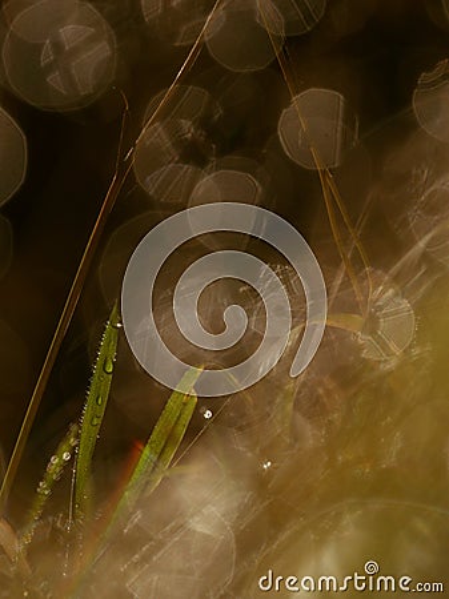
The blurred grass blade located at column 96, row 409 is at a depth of 0.190 meters.
